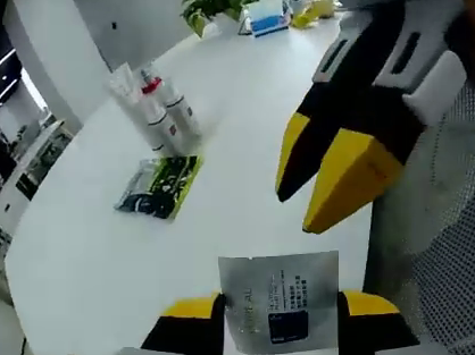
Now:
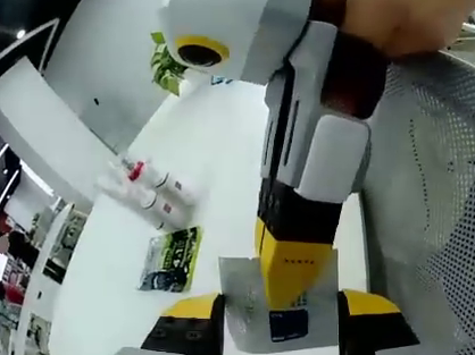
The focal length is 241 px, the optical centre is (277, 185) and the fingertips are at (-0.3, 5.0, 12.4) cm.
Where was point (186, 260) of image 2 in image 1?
[178, 187]
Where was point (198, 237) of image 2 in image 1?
[196, 167]
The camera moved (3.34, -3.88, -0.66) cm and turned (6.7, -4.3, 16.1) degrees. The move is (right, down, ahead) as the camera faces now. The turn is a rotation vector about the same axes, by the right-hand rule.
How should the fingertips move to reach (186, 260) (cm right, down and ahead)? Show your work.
In image 1: (178, 187)
Lens distortion: too large to triangulate
Depth ~ 34.3 cm
Right of the camera ~ -14.0 cm
Down from the camera ~ 11.6 cm
Offset = (right, down, depth) - fingertips = (-14.0, 11.6, 34.3) - (-0.3, 5.0, 12.4) = (-13.7, 6.6, 21.9) cm
Between the fingers? no
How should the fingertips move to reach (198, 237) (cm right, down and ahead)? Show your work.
In image 1: (196, 167)
Lens distortion: too large to triangulate
Depth ~ 36.2 cm
Right of the camera ~ -12.5 cm
Down from the camera ~ 8.3 cm
Offset = (right, down, depth) - fingertips = (-12.5, 8.3, 36.2) - (-0.3, 5.0, 12.4) = (-12.2, 3.3, 23.8) cm
Between the fingers? no
